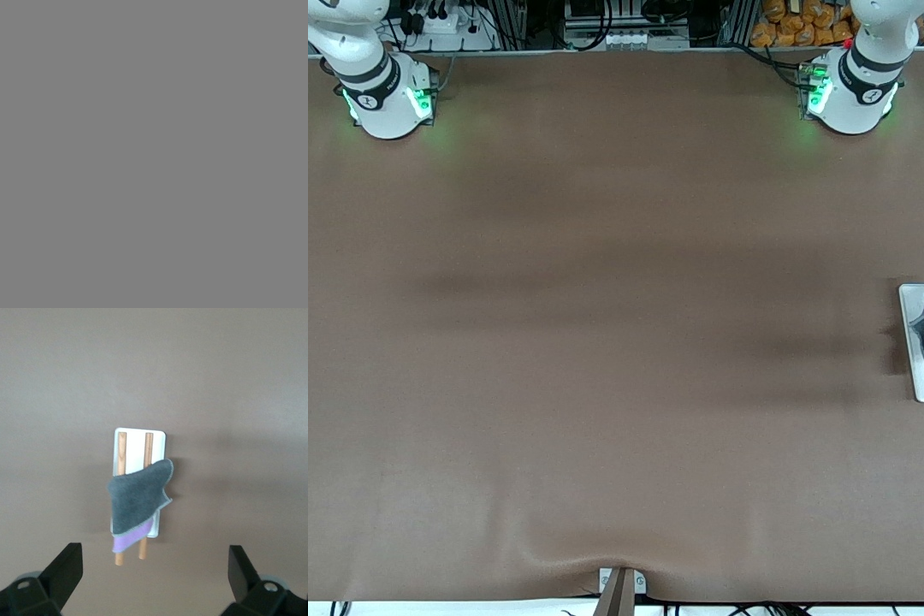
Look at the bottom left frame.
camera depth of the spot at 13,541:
59.4 cm
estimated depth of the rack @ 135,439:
53.1 cm
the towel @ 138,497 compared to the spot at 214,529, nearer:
the towel @ 138,497
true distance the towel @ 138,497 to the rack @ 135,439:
14.5 cm
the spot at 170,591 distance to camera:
59.1 cm
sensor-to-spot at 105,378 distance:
52.2 cm
